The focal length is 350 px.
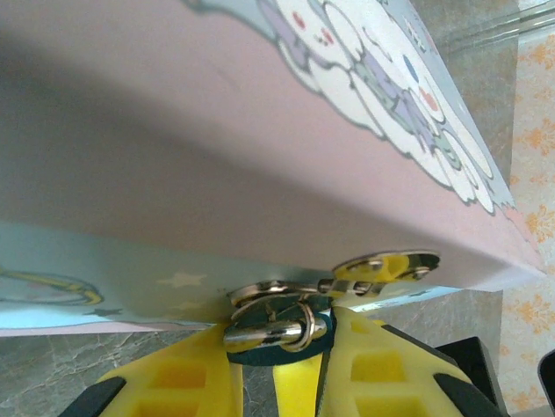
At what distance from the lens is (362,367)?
0.071 metres

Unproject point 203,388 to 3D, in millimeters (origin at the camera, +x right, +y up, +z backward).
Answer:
(-13, -33, -62)

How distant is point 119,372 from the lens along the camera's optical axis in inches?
2.65

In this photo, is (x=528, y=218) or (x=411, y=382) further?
(x=528, y=218)

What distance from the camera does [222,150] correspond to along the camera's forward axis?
0.036 meters

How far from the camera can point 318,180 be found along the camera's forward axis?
4.3cm

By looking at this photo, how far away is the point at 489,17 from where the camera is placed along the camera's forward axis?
1.458ft

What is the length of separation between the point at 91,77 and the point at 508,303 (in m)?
0.694

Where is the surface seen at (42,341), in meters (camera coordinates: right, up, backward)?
(-0.082, -0.046, -0.118)

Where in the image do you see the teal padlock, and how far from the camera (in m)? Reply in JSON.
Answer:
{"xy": [277, 355], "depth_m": 0.078}

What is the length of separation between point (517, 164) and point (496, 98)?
0.561 feet

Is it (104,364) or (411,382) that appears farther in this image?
(104,364)

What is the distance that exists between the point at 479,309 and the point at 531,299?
0.577 ft

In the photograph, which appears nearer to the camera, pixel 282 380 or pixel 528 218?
pixel 282 380

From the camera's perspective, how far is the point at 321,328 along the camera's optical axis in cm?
7.6

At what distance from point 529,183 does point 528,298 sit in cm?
18.8

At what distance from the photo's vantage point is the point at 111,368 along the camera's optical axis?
13.4 cm

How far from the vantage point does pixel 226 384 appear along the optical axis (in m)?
0.064

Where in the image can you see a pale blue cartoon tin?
(261,128)
